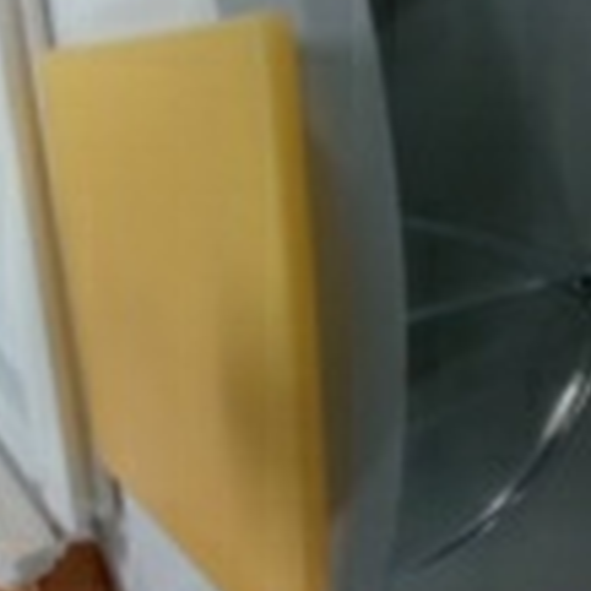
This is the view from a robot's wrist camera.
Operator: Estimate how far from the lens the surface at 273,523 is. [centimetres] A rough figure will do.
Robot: 8
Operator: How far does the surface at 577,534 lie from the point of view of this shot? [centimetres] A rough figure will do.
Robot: 17
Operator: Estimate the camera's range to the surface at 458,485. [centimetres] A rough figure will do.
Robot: 18
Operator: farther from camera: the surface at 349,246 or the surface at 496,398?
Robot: surface at 496,398
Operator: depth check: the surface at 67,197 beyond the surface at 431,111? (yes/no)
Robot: no
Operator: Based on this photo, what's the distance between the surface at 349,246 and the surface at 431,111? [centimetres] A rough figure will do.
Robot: 9
